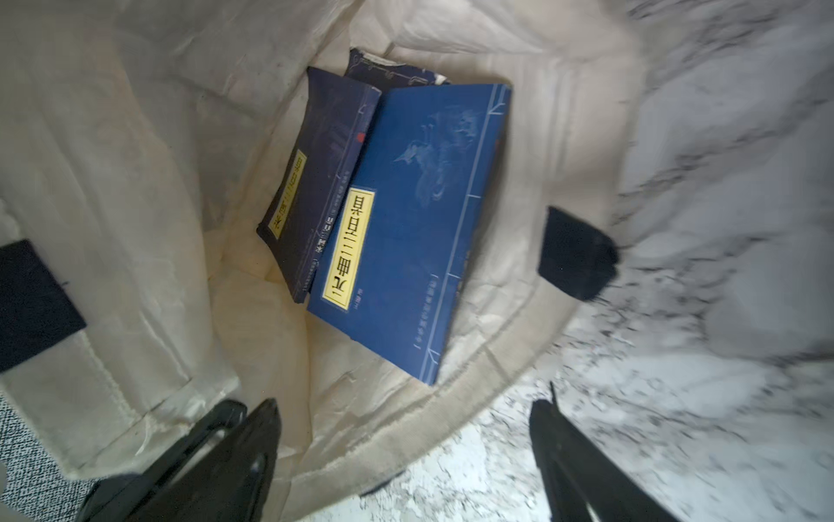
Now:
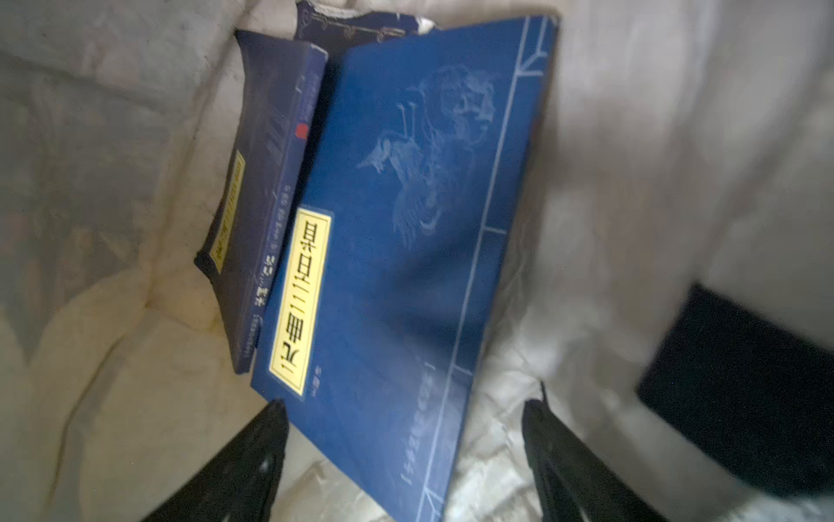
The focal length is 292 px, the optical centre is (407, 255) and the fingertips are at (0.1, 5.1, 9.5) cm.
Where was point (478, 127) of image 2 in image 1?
[468, 140]
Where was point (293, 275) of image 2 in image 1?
[344, 231]
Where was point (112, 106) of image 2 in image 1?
[230, 114]
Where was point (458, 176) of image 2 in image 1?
[455, 166]
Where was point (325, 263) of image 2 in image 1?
[369, 222]
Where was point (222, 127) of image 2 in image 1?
[288, 132]
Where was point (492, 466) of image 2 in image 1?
[469, 337]
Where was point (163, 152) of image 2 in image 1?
[251, 147]
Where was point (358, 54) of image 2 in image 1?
[397, 93]
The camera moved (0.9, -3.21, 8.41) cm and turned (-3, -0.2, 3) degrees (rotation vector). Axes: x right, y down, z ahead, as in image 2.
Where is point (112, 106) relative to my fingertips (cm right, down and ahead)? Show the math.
In image 1: (230, 114)
Lens distortion: small
Without the rotation = (230, 114) rotated by (3, 0.2, -3) degrees = (219, 105)
Parallax in x = 219 - 112 = 107 px
Pixels from centre = 219 - 407 = -188 px
Depth = (focal length * move right - pixels from centre * move ahead) / parallax = (292 * 0.9 - (-188) * 8.41) / 107 = (262.8 - (-1581.08)) / 107 = 1843.88 / 107 = 17.2 cm
Right of the camera: about -17.5 cm
Down from the camera: about -8.2 cm
From the fingertips = (right, down, depth) - fingertips = (-17.5, -8.2, 17.2) - (0.1, 5.1, 9.5) = (-17.6, -13.3, 7.7) cm
Between the fingers? no
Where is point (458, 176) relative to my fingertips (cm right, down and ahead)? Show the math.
In image 1: (455, 166)
Lens distortion: small, but non-square pixels can throw off triangulation
Estimated depth: about 11.0 cm
Right of the camera: about 1.9 cm
Down from the camera: about -2.8 cm
From the fingertips = (right, down, depth) - fingertips = (1.9, -2.8, 11.0) - (0.1, 5.1, 9.5) = (1.8, -7.9, 1.5) cm
Between the fingers? no
